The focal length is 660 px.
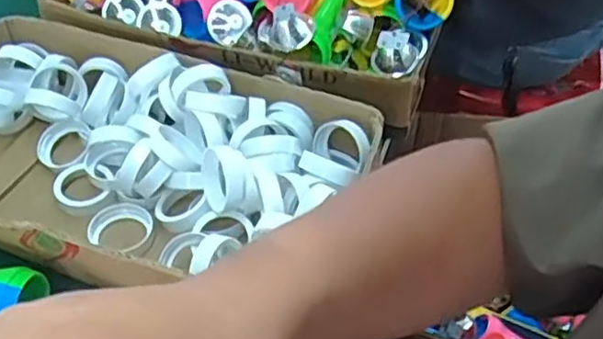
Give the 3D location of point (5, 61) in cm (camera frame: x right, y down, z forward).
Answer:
(-29.4, -10.8, 65.4)

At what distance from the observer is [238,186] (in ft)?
1.706

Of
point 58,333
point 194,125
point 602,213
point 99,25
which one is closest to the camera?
point 58,333

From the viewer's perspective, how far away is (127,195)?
57.3 centimetres

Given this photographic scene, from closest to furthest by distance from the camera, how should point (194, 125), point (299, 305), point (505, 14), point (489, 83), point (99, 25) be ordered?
point (299, 305)
point (194, 125)
point (99, 25)
point (505, 14)
point (489, 83)

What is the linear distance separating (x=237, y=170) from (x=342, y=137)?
0.389 ft

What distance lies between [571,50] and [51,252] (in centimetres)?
84.8

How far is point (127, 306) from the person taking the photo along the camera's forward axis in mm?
181

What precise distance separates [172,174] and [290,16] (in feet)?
0.573

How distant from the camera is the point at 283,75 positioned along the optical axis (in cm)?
62.0

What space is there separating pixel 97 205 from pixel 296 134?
18.3 cm

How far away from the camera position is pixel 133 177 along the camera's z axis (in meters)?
0.576

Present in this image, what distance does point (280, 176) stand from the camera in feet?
1.694

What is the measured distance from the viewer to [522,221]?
0.321 m

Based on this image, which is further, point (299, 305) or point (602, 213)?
point (602, 213)

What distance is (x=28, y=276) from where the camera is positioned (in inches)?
19.15

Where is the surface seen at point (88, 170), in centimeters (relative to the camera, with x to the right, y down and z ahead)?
(-19.0, 0.1, 58.7)

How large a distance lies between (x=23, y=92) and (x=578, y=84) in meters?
0.898

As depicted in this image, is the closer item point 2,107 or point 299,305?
point 299,305

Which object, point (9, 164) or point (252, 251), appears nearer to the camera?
point (252, 251)

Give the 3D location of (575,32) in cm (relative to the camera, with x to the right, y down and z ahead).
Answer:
(41.1, -20.5, 101.8)

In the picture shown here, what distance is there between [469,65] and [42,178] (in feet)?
2.391

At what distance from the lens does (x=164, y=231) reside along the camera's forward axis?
21.96 inches
